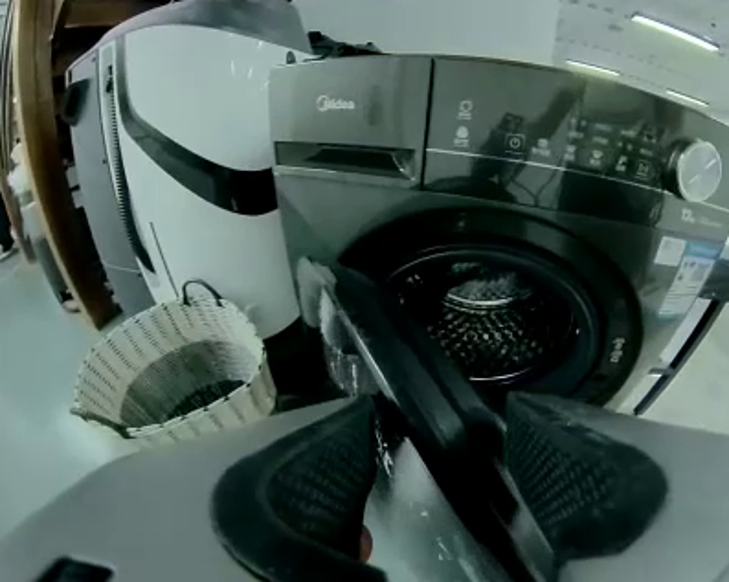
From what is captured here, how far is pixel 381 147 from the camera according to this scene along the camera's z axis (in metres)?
0.277

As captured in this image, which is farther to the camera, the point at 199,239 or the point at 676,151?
the point at 199,239

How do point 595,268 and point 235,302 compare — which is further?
point 235,302

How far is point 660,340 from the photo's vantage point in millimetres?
260

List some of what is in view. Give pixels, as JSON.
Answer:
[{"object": "open drum", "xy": [485, 320]}]

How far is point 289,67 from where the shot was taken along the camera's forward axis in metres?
0.279

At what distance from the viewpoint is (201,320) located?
733mm

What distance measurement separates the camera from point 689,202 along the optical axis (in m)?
0.160

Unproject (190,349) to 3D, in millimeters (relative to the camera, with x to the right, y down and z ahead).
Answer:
(-497, 168, 771)

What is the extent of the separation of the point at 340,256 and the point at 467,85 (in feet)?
0.859

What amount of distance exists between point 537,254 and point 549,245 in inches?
0.77

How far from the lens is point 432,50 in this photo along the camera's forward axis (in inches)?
49.84

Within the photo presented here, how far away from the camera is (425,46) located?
4.152 feet

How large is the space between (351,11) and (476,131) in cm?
185.1

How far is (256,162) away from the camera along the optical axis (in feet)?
2.014

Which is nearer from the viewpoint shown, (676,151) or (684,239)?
(676,151)

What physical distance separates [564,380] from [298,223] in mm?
490

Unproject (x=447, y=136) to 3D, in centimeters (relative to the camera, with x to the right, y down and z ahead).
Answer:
(7.6, -15.4, 24.3)
